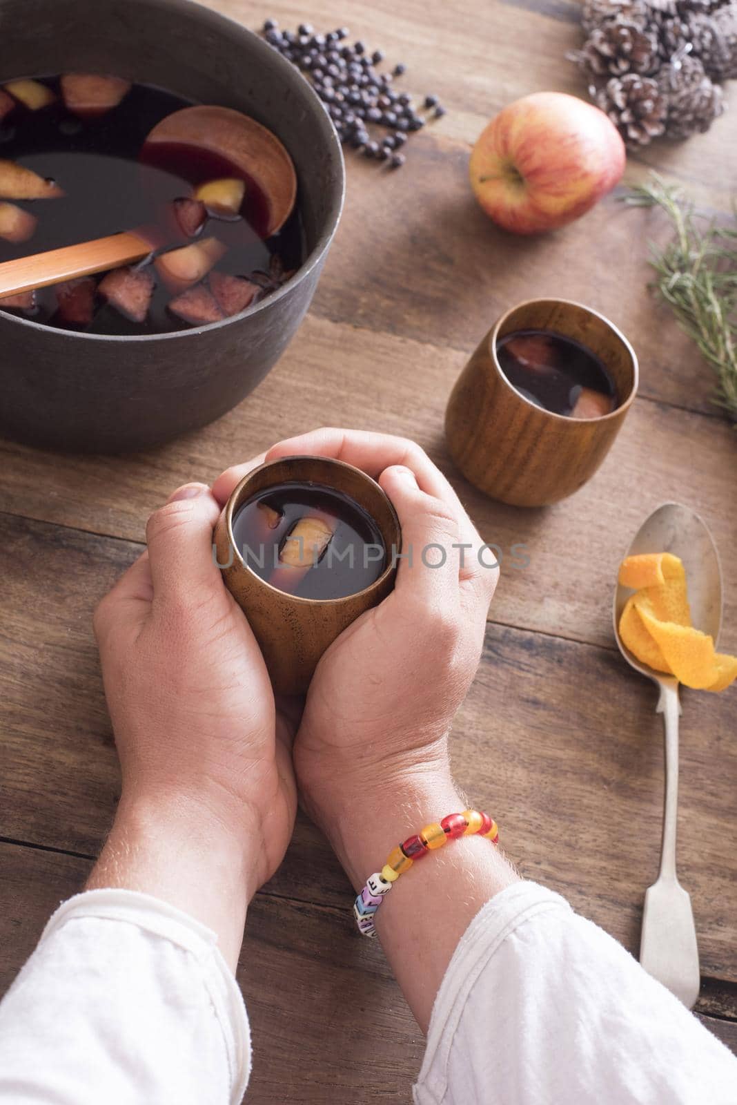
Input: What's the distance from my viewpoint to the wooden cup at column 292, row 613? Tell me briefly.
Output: It's roughly 49.6 cm from the lens.
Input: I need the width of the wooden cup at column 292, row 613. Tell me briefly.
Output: It measures about 8.9 cm.
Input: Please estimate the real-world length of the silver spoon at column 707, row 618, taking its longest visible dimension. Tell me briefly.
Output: 20.4 cm end to end.
